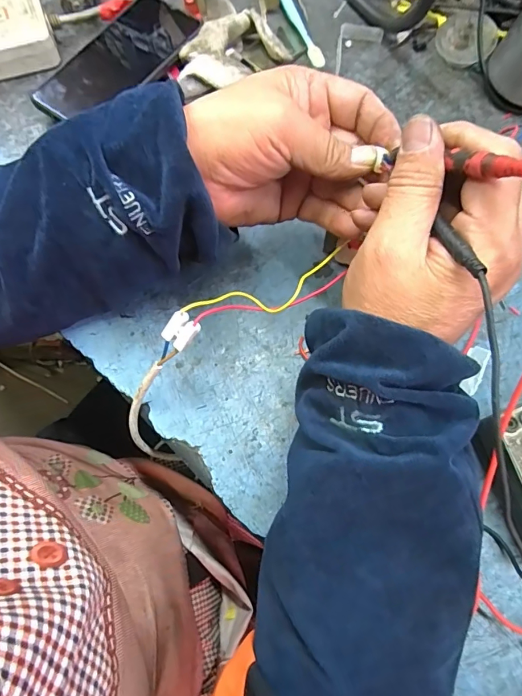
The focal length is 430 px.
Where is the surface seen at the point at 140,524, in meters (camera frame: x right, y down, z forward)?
(-0.099, 0.147, 0.350)

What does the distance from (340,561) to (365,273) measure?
0.472 feet

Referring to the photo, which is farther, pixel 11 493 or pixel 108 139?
pixel 108 139

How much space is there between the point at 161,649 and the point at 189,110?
1.226 feet

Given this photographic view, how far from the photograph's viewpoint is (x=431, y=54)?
0.46 meters

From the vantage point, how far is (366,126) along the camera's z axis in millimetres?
280

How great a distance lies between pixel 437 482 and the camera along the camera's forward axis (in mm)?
202

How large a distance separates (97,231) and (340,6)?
394 mm

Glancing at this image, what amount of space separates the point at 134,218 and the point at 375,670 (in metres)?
0.28

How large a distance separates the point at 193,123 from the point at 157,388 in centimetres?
18.2

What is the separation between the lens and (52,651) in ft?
0.54

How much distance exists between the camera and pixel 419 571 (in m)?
0.20

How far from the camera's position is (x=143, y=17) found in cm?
46.0

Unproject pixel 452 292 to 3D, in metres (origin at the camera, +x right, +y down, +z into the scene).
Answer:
(0.090, -0.025, 0.203)

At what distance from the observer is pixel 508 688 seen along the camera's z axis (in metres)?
0.26

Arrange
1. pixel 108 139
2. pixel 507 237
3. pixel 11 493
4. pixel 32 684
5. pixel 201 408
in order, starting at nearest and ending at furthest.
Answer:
pixel 32 684 < pixel 507 237 < pixel 11 493 < pixel 108 139 < pixel 201 408

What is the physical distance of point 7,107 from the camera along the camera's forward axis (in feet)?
1.46

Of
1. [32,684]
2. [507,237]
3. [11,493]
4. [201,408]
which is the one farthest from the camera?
[201,408]

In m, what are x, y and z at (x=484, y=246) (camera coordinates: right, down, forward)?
(0.101, -0.045, 0.197)

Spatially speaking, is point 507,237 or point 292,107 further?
point 292,107

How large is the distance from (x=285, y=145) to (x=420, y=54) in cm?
30.4

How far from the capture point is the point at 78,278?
12.00 inches

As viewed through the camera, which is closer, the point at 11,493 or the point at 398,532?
the point at 398,532
